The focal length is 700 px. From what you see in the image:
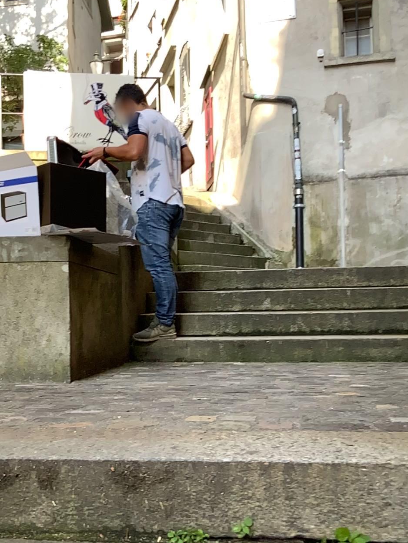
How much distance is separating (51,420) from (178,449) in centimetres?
57

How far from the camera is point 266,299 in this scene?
15.7 ft

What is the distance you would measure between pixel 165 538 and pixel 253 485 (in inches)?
8.7

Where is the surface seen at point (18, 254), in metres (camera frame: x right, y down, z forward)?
(-0.83, -0.08, 3.13)

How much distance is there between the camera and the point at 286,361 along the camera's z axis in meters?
3.85

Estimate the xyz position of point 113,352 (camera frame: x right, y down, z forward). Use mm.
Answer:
(-499, 445, 3821)

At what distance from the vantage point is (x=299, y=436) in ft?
5.23

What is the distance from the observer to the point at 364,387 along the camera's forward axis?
253 cm

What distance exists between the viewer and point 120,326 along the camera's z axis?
403 cm

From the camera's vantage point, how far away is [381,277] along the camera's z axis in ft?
16.1

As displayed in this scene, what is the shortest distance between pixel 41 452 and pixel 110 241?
6.00ft

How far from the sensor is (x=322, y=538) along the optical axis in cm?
140

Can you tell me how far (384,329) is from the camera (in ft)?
13.9

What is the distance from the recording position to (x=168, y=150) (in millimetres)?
4479

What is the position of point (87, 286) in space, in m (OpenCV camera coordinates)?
(-0.55, 0.07, 3.27)
